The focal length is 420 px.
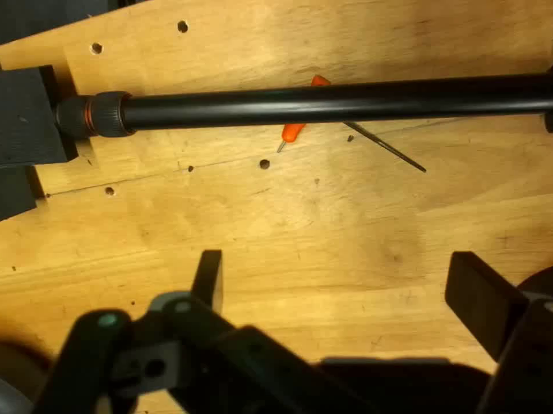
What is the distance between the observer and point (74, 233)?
43.4 cm

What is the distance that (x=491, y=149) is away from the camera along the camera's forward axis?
34.8 centimetres

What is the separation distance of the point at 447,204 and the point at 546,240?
0.289 ft

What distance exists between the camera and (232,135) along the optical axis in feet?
1.22

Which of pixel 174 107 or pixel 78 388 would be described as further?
pixel 174 107

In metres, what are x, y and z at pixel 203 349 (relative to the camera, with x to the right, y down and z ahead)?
(-0.017, 0.032, 0.095)

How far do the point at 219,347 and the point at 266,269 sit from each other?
0.33m

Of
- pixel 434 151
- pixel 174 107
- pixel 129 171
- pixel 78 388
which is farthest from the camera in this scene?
pixel 129 171

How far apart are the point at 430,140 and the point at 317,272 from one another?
15.9 cm

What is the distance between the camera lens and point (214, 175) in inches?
15.27

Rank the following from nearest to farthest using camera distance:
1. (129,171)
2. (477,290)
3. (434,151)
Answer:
(477,290)
(434,151)
(129,171)

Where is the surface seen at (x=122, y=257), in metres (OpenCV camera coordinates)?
(-0.163, 0.054, 0.439)

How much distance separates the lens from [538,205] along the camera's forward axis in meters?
0.36

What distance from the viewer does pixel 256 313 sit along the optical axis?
0.45m

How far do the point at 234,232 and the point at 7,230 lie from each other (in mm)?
252

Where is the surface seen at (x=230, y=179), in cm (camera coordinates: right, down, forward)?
(-4.2, -2.5, 38.7)

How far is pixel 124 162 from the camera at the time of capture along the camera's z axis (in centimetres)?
39.5

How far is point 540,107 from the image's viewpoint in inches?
11.68

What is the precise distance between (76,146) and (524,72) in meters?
0.38

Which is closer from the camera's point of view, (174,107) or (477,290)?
(477,290)

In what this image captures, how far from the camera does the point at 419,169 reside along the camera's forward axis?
1.184 feet

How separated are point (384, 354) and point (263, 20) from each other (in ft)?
1.12

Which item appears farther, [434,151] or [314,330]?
[314,330]
